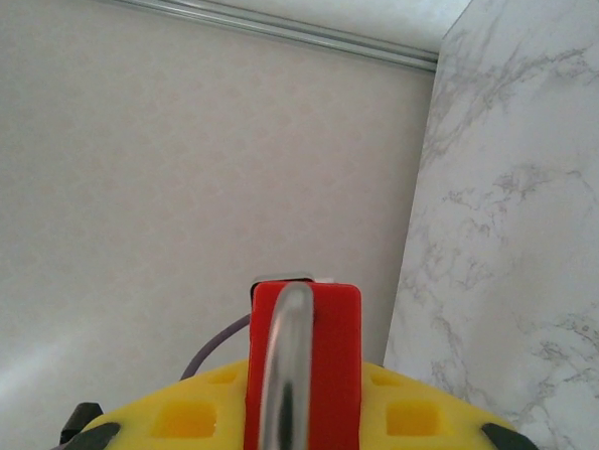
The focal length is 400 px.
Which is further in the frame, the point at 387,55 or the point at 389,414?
the point at 387,55

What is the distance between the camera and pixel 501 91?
1.525 feet

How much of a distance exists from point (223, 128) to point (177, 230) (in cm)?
21.9

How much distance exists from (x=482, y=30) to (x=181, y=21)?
56.6 cm

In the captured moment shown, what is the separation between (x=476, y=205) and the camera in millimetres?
470

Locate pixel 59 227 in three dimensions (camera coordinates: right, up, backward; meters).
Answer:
(-0.457, -0.004, -0.750)

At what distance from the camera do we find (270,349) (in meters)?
0.07

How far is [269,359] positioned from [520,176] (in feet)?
1.31

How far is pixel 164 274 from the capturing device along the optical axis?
29.64 inches

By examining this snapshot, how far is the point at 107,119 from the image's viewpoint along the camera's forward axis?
0.77 metres

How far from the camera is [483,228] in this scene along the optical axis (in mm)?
439

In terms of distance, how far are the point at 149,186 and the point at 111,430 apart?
0.76 m

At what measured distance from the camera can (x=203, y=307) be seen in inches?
29.61

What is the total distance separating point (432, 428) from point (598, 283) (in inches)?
10.45

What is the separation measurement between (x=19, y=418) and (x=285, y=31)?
35.26 inches

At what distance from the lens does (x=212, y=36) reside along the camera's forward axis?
0.80m

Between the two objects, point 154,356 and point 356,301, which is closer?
point 356,301

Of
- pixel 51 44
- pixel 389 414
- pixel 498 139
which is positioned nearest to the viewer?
pixel 389 414

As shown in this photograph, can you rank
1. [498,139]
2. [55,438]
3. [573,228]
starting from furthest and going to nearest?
[55,438] → [498,139] → [573,228]

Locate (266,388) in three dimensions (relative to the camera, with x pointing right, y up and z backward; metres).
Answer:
(-0.005, -0.026, -0.062)

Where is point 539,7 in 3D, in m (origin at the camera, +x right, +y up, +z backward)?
(0.254, 0.231, -0.420)

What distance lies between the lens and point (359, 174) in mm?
795

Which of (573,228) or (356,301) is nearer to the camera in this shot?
(356,301)
